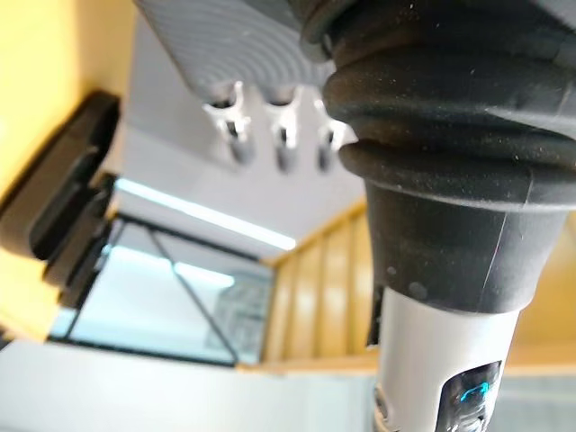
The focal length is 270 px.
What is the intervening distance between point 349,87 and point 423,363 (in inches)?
3.17

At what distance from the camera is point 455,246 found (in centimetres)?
6.4

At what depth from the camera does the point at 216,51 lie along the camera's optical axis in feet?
0.302

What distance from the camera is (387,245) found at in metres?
0.074

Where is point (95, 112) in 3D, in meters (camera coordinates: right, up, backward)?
(-0.291, 0.164, -0.393)

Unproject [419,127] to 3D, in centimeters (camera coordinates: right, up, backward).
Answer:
(2.5, 2.0, -5.5)

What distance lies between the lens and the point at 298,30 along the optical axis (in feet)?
0.256

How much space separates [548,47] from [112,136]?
0.564 m

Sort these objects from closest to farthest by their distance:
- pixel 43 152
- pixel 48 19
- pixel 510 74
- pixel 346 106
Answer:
pixel 510 74 → pixel 346 106 → pixel 48 19 → pixel 43 152

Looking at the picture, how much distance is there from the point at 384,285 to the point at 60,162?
417 millimetres

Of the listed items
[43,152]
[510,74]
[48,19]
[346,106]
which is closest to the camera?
[510,74]

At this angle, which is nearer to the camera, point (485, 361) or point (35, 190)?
point (485, 361)

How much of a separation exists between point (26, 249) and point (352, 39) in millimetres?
401

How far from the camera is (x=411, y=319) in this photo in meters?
0.080

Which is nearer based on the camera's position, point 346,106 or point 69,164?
point 346,106

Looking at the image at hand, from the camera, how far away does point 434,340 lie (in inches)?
3.03

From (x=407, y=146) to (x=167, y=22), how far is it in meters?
0.116

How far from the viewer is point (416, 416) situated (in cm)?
8.0

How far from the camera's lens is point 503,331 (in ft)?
0.223

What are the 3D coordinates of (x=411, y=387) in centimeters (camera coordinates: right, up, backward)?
(3.6, -5.1, -8.5)

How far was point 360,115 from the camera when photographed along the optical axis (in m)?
0.066

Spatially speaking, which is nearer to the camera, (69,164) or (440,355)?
(440,355)

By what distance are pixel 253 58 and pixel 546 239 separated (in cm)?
9.3
